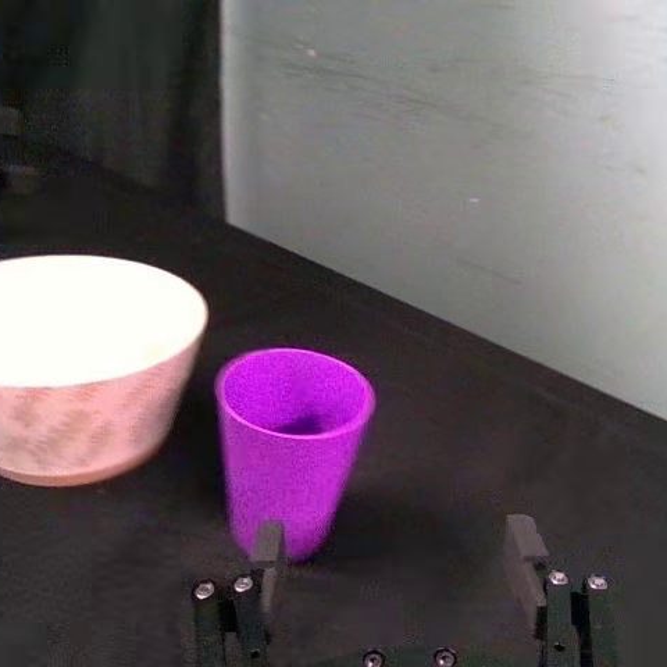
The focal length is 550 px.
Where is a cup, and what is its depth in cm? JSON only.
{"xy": [295, 409], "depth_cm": 26.9}
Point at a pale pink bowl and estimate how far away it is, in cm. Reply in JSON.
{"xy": [54, 357], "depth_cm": 32.2}
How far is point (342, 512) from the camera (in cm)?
28.9
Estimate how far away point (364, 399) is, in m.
0.233
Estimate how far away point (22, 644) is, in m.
0.206
